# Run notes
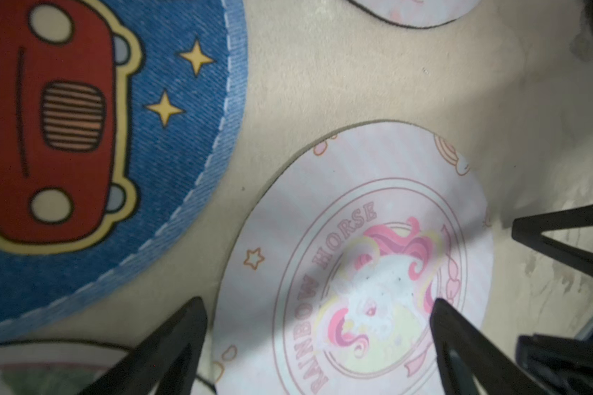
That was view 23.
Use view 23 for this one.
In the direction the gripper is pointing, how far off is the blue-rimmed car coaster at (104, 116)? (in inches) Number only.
0.6

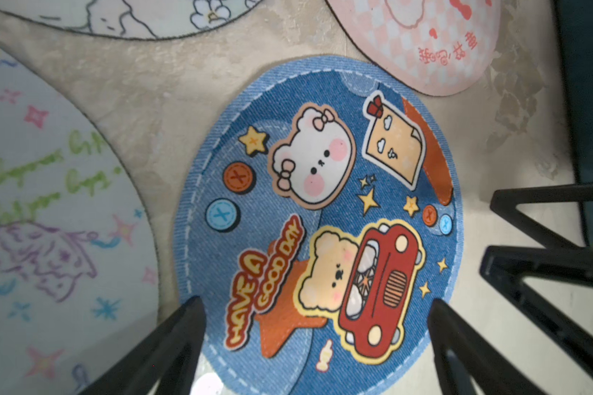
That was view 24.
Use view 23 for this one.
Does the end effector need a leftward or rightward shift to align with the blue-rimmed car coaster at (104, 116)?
left

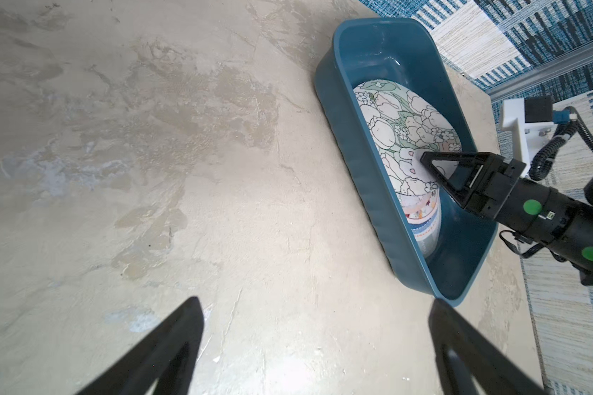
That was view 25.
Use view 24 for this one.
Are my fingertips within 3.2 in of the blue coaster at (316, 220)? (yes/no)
Yes.

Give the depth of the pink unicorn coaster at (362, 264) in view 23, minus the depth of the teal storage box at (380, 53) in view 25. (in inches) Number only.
-10.6

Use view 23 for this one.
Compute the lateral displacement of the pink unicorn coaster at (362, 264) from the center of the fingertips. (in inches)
right 0.8

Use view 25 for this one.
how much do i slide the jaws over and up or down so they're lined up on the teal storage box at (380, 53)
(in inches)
right 3.7, up 3.1

